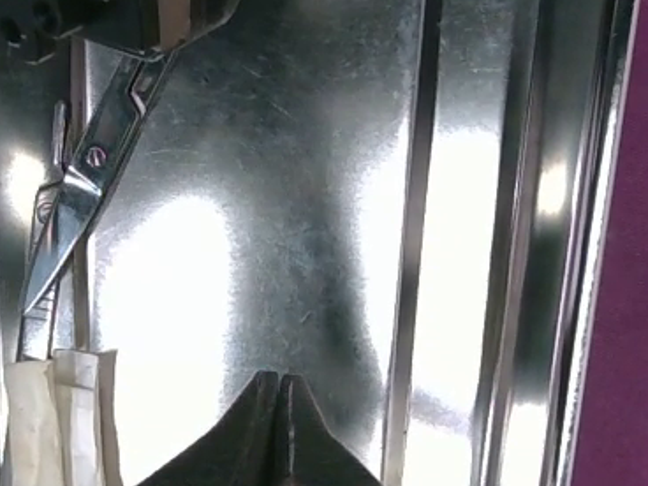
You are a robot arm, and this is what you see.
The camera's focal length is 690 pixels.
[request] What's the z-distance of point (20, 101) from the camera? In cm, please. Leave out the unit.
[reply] 18.3
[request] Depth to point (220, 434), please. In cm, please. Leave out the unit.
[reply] 10.5
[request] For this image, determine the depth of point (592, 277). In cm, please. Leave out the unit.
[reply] 14.4
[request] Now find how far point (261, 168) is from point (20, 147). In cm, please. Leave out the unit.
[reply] 6.6
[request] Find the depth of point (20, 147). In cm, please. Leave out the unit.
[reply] 18.5
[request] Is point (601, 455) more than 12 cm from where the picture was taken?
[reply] Yep.
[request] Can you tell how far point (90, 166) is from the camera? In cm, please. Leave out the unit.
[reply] 18.5
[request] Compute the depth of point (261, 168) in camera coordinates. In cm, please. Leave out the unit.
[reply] 18.4
